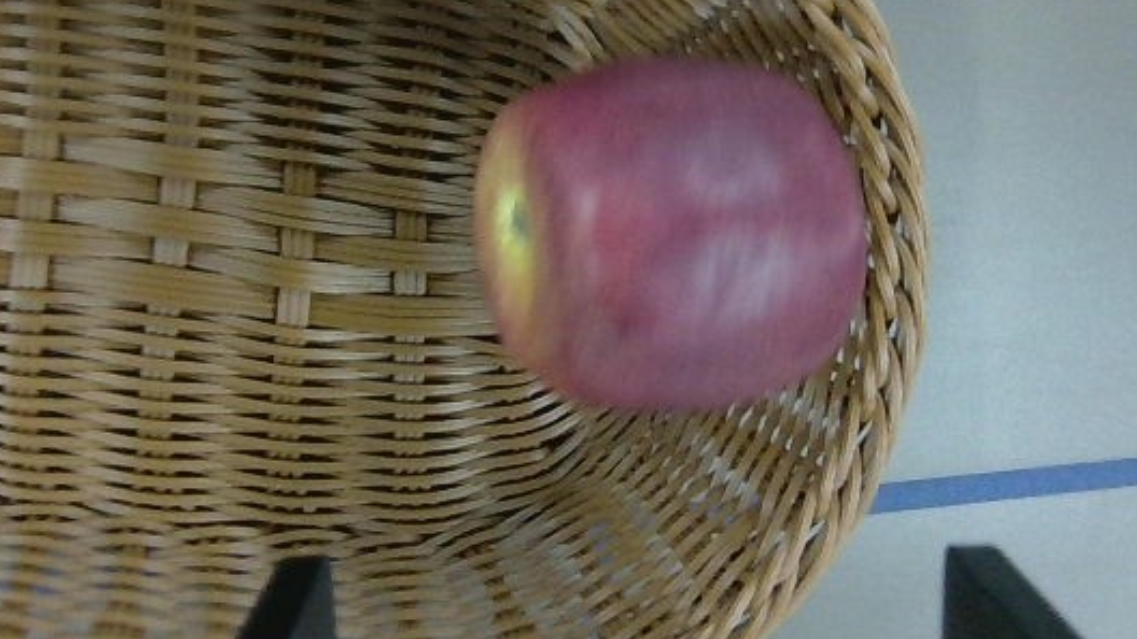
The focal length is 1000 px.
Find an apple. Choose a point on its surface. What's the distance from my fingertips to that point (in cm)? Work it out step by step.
Where the fingertips would meet: at (631, 573), depth ≈ 16.0 cm
Apple: at (670, 164), depth ≈ 22.0 cm
Ahead = object depth - fingertip depth = 22.0 - 16.0 = 6.0 cm
Right of the fingertips ≈ 1.3 cm
Down from the fingertips ≈ -6.8 cm
Straight-line distance = sqrt(ahead^2 + right^2 + down^2) = sqrt(6.0^2 + 1.3^2 + (-6.8)^2) = 9.2 cm
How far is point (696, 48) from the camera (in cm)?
27.2
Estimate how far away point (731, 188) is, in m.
0.22
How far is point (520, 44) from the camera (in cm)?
28.2
